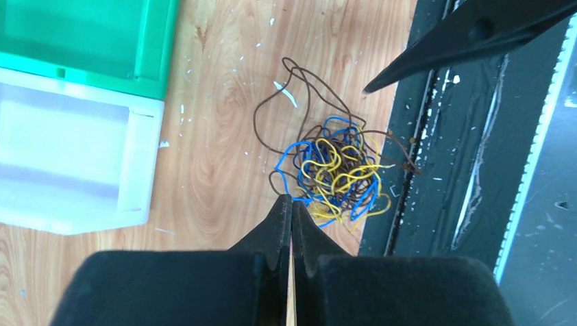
Question: Can you tell how far the spot at (x=529, y=226) is from the camera? (in mm)
Answer: 318 millimetres

Question: How far into the scene is the spot at (x=140, y=90), counting from the camera? (in mm)
Answer: 255 millimetres

Question: Could you estimate how far the white bin located at (x=138, y=164) is from the camera? (in mm)
Answer: 272 millimetres

Question: Checking: how far is the spot at (x=305, y=183) from my camera right now? (in mm)
Answer: 270 millimetres

Question: From the viewpoint of this shot, is the spot at (x=456, y=81) under 100 millimetres away? Answer yes or no.
Answer: No

